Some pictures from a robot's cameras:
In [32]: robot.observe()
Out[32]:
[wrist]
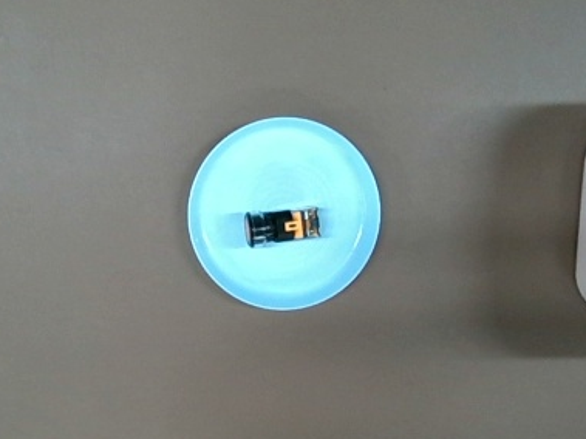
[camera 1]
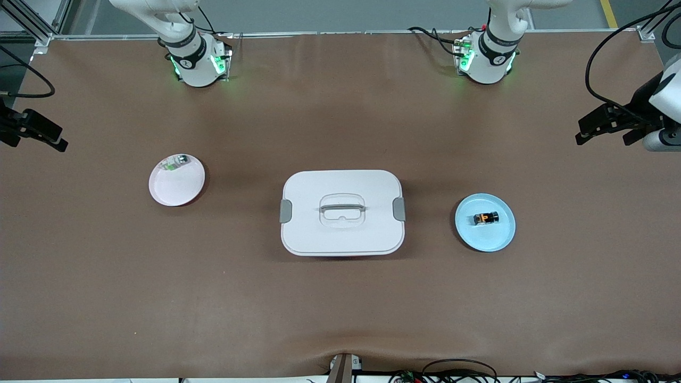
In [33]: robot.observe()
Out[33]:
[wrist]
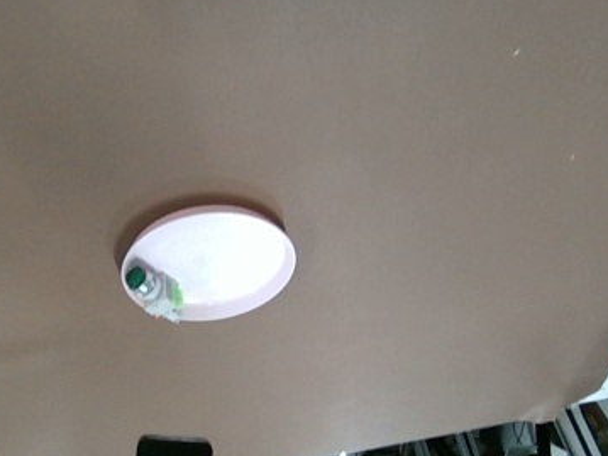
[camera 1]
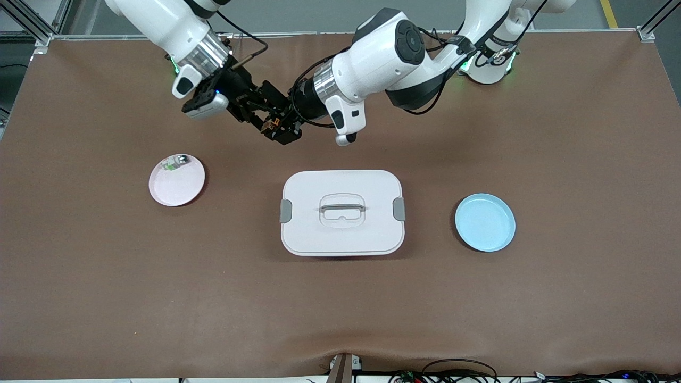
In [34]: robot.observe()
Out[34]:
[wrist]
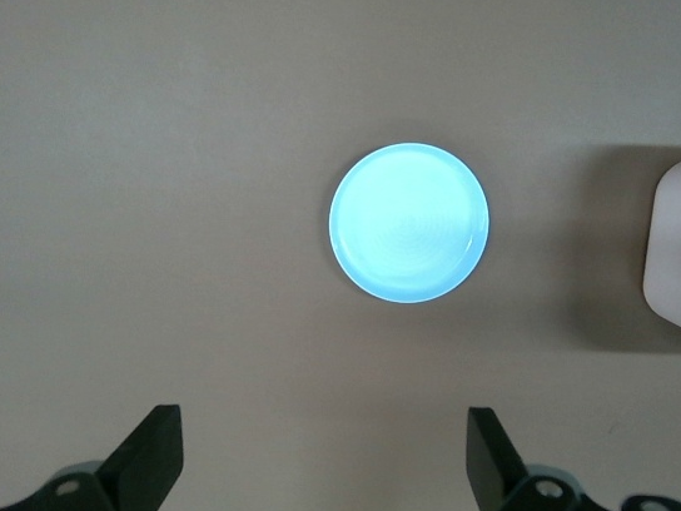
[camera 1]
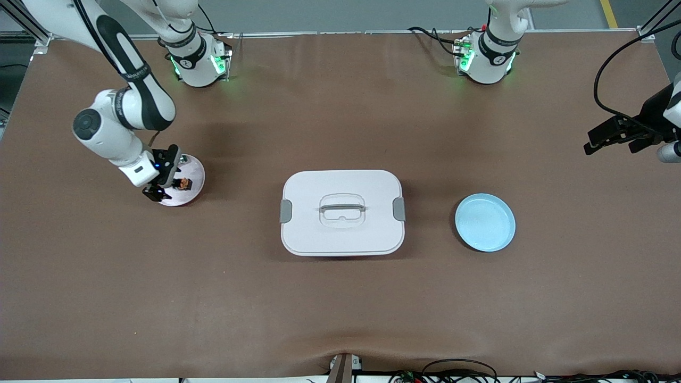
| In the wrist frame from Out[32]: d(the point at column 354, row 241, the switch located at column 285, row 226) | 8.0 cm. |
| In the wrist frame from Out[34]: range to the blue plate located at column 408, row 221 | 57.4 cm. |
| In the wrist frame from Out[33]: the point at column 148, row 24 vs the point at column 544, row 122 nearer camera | The point at column 148, row 24. |
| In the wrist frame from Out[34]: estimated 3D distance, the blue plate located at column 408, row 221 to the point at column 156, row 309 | 32.2 cm. |
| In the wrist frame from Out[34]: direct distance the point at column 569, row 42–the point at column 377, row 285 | 36.0 cm. |
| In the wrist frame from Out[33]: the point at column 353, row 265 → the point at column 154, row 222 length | 24.2 cm. |
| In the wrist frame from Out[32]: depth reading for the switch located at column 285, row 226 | 56.1 cm. |
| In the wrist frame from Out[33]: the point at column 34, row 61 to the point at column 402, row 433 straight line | 93.8 cm. |
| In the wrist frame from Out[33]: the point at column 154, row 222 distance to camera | 62.3 cm. |
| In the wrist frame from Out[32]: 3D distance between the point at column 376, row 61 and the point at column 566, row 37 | 18.7 cm. |
